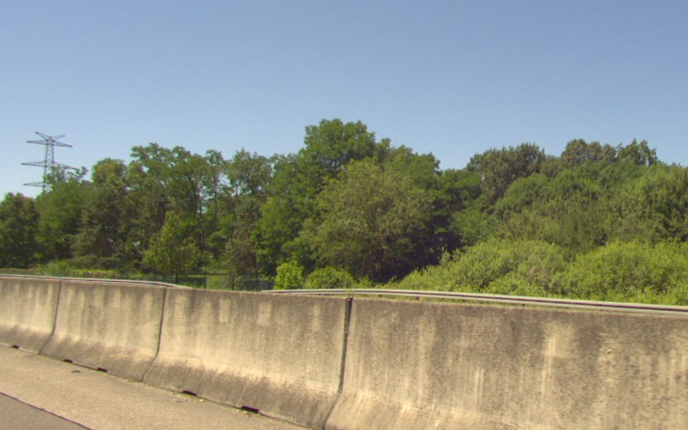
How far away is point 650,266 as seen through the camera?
30.7 metres

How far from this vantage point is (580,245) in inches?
1836

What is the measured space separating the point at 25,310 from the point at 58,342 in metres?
1.93

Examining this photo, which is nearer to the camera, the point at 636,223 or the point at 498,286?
the point at 498,286

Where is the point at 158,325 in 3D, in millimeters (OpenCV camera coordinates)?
(-2266, 1348, 8530)

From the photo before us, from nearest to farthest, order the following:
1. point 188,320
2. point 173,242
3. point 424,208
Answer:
point 188,320, point 424,208, point 173,242

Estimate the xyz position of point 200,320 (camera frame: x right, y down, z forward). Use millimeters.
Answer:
(-1614, 1182, 7786)

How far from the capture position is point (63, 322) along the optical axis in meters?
10.8

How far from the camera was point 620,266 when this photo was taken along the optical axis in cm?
3150

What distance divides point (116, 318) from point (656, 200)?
3826 centimetres

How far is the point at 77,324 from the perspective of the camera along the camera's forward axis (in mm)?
10422

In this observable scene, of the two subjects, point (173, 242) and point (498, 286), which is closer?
point (498, 286)

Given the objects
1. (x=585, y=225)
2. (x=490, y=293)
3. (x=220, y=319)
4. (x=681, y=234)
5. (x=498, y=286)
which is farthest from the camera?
(x=585, y=225)

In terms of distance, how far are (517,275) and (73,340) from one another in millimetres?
25656

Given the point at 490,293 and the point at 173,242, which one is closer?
the point at 490,293

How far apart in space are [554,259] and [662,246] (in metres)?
10.2

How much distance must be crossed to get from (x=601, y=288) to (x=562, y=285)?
7.60 ft

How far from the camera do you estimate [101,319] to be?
9789mm

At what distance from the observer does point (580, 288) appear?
1223 inches

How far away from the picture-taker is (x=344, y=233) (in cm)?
5768

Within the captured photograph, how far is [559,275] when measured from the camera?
31.2 metres

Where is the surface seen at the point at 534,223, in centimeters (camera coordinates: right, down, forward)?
(1554, 68, 5168)

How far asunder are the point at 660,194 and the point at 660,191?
2.27ft
